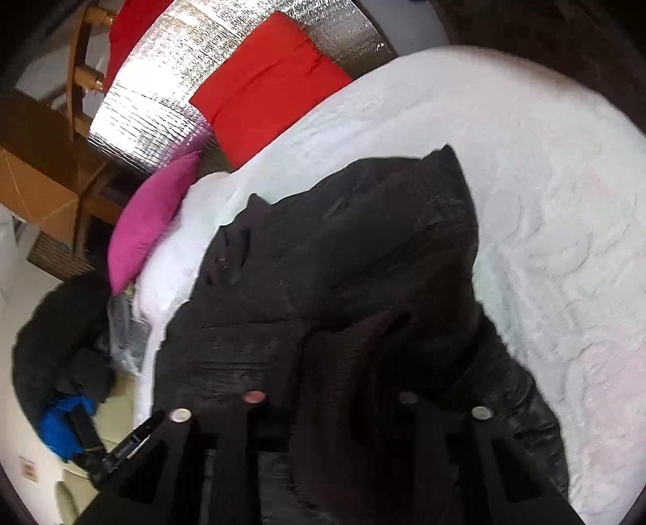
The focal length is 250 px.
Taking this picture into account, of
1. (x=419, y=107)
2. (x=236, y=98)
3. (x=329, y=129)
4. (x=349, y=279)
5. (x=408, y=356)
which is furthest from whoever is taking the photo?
(x=236, y=98)

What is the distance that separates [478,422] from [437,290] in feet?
0.212

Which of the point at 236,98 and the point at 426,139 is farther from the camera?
the point at 236,98

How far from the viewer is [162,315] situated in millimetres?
533

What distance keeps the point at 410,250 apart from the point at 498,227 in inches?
2.72

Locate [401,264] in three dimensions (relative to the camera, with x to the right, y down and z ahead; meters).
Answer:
(0.040, -0.010, 0.129)

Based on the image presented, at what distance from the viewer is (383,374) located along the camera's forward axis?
102 millimetres

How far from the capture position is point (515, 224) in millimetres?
123

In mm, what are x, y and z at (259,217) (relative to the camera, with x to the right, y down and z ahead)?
(-85, -82, 294)

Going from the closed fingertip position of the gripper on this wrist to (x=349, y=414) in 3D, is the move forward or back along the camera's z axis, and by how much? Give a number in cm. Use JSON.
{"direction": "back", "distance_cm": 4.3}

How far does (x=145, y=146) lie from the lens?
64.4 cm

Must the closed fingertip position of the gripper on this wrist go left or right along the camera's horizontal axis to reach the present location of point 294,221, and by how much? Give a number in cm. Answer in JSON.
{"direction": "left", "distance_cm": 3.3}

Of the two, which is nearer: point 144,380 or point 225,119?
point 144,380

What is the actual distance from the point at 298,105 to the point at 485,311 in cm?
55.8

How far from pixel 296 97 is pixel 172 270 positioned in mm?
494

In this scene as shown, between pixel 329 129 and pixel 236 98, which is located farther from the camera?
pixel 236 98

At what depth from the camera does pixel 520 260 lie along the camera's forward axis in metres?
0.115

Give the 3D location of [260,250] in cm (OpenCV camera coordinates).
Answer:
(-7.2, -3.5, 25.8)

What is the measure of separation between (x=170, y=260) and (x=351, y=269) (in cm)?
51.6

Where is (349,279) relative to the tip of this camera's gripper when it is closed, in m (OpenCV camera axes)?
(0.012, -0.039, 0.018)

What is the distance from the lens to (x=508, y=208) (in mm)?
129

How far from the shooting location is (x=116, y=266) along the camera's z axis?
51.2 cm

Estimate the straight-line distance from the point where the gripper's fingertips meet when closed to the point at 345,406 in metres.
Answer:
0.043

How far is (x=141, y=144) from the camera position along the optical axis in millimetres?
630

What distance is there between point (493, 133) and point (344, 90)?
34.8 cm

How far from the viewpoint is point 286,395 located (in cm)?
9.6

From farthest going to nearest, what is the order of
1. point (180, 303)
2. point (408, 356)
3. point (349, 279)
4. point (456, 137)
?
point (180, 303) > point (456, 137) > point (349, 279) > point (408, 356)
